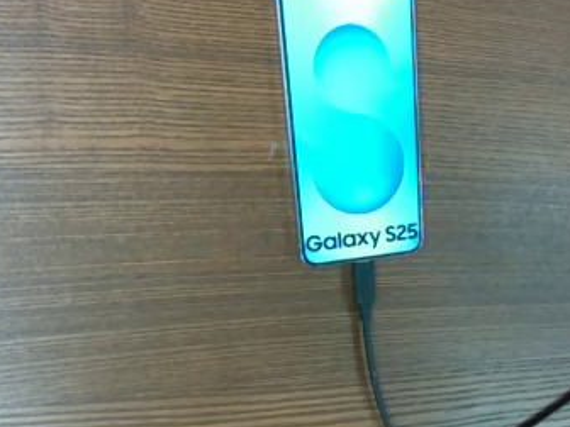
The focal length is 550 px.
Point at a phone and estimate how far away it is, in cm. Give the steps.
Position in the image: (345, 14)
Edges: (289, 122), (418, 116)
Size in the image = √((418 - 289)² + (122 - 116)²) = 129 px
True size ≈ 6.9 cm
Depth = focal length · true size / size in the image = 550 · 6.9 / 129 = 29.4 cm
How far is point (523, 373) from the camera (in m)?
0.36
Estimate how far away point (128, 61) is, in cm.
25.6
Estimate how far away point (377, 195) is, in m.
0.30
